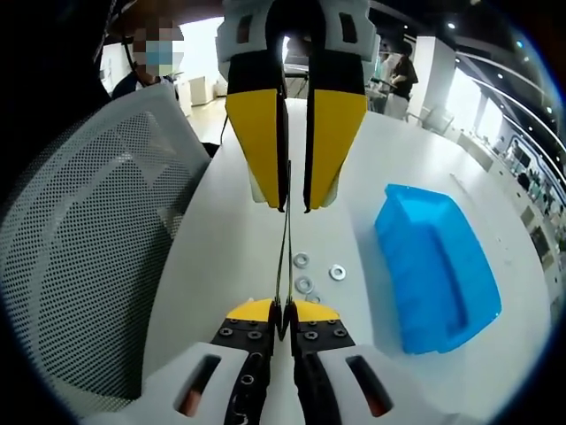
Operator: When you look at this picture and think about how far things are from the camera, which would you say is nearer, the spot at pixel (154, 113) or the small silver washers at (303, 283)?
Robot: The small silver washers at (303, 283).
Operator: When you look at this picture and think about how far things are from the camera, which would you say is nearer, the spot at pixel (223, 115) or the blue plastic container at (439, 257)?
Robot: The blue plastic container at (439, 257).
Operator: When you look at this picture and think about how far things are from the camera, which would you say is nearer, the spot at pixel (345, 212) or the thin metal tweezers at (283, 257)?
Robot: The thin metal tweezers at (283, 257).
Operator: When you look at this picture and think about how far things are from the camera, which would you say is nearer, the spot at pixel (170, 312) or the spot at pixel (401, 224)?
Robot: The spot at pixel (170, 312).
